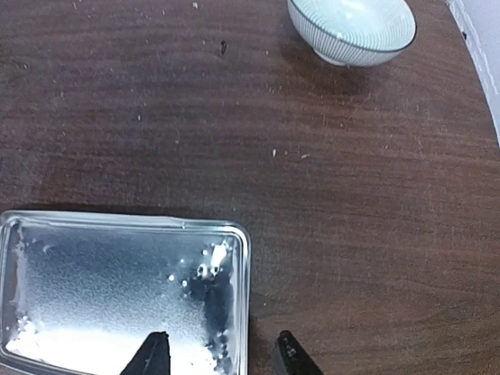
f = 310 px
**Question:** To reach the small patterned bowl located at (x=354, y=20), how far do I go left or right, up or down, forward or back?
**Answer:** Right 4.9 inches, then up 5.1 inches, then forward 8.4 inches.

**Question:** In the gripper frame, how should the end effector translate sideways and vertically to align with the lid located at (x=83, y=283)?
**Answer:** Left 3.7 inches, then down 2.2 inches.

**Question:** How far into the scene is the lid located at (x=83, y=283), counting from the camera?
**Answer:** 7.6 inches.

